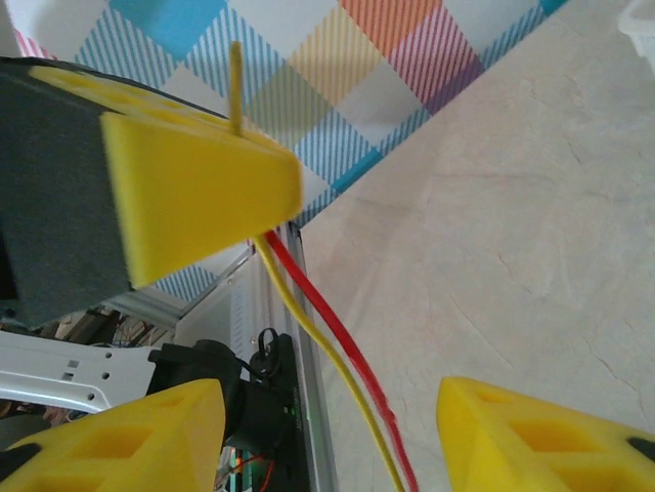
Query: how much further does the gripper need to advance to be level with the white basket at <638, 17>
Round it.
Result: 23 cm
Query: Estimate the sideways and vertical offset of the white basket at <638, 17> from the gripper's line of sight. Round it.
Result: 20 cm to the right and 9 cm up
